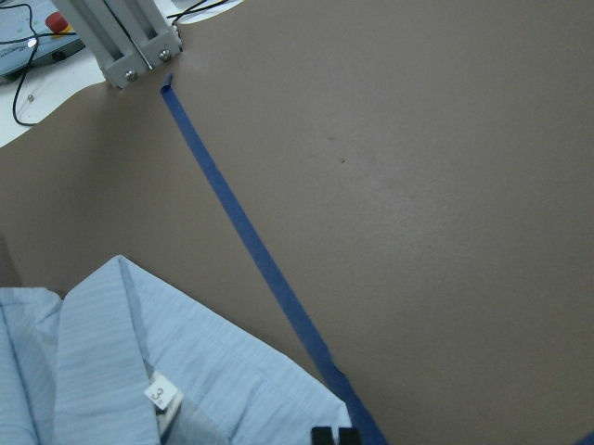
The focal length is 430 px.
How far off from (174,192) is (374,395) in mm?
185

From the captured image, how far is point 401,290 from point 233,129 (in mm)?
170

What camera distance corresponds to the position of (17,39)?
63.7 cm

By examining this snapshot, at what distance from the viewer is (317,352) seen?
21.5 cm

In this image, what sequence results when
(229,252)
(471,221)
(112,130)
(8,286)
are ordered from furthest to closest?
(112,130) → (8,286) → (229,252) → (471,221)

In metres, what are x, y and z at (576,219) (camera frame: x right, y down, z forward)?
(0.139, -0.001, 0.214)

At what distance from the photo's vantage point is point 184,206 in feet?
0.940

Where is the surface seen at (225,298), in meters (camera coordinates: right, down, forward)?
(-0.041, 0.044, 0.244)

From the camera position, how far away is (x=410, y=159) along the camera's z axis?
10.16 inches

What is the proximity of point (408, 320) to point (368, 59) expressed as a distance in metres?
0.194

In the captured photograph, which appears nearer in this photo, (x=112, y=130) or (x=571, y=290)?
(x=571, y=290)

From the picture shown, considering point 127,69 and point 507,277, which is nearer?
point 507,277

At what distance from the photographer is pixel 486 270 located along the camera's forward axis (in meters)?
0.213

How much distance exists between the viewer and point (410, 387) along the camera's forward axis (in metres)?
0.193

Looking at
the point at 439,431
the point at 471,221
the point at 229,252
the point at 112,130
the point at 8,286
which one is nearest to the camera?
the point at 439,431

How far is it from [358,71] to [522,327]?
0.201m

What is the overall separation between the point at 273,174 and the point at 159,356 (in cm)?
12.9

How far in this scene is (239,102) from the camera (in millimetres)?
324

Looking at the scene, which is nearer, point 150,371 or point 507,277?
point 507,277

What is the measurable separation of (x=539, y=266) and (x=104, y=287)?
241mm

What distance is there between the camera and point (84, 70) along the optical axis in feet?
1.981

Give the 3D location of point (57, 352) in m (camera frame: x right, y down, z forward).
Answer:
(-0.141, 0.077, 0.250)

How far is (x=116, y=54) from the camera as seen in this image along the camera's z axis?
342 mm
